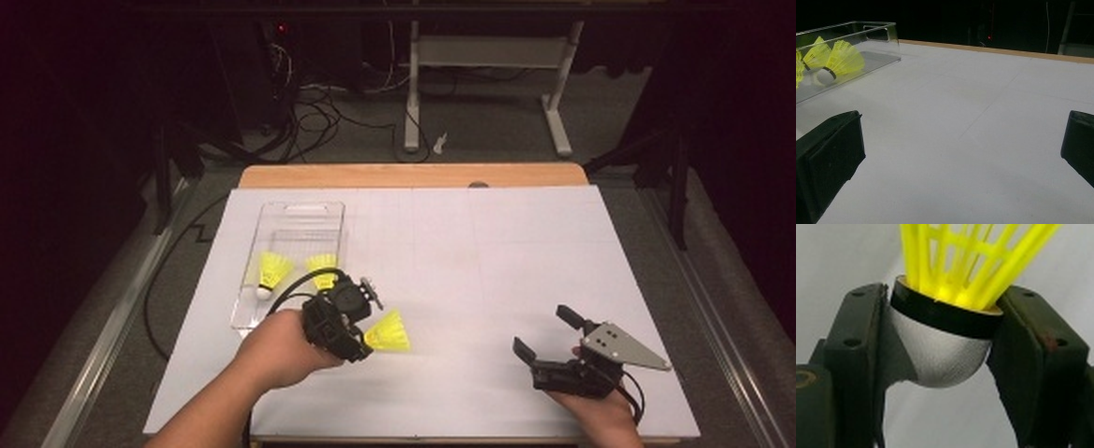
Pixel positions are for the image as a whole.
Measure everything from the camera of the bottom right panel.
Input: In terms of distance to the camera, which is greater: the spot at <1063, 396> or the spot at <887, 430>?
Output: spot at <887, 430>
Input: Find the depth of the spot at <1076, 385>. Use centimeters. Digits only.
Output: 8.1
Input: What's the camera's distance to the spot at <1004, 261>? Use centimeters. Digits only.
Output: 9.2
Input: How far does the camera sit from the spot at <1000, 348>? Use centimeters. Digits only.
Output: 10.1
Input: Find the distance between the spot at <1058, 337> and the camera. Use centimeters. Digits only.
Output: 8.4
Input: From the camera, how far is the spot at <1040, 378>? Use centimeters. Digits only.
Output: 8.0
